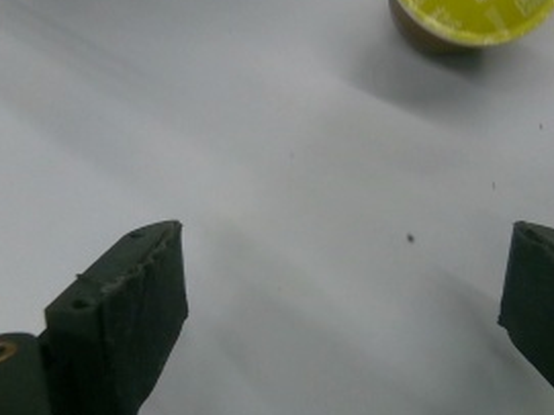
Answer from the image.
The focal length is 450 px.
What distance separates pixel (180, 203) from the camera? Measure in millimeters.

134 millimeters

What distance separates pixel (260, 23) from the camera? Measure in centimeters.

16.6 centimeters

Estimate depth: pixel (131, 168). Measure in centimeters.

14.1 centimeters

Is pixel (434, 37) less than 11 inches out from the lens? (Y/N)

Y

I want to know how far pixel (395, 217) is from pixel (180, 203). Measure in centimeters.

6.3 centimeters

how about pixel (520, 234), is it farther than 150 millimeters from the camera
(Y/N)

N

